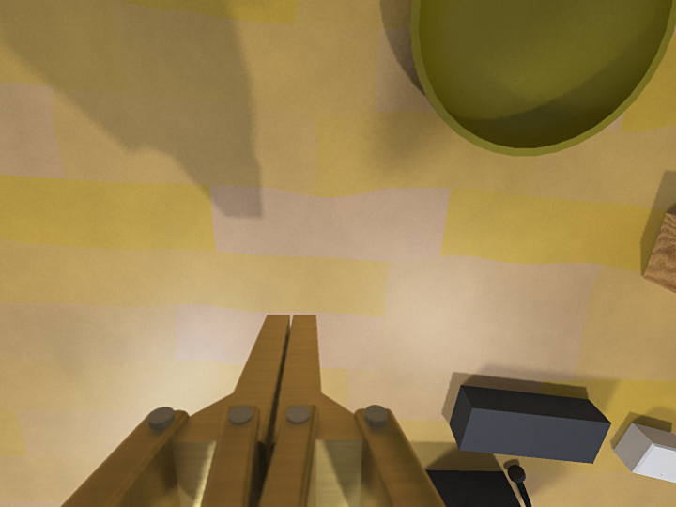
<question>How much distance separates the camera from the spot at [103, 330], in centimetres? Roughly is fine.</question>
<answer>19 centimetres</answer>
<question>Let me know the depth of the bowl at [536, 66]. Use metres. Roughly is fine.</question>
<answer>0.15 metres</answer>
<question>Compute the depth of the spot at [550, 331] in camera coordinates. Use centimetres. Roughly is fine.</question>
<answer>20 centimetres</answer>
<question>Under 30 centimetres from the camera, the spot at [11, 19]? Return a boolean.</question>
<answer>true</answer>
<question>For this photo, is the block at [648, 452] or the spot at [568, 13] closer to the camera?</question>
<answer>the spot at [568, 13]</answer>
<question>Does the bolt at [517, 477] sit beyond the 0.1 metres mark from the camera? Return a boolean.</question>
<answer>true</answer>
